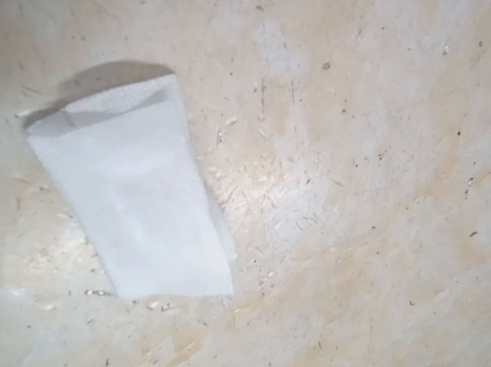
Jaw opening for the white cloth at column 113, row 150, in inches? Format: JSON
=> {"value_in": 1.7}
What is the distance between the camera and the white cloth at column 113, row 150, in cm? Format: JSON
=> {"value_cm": 13.8}
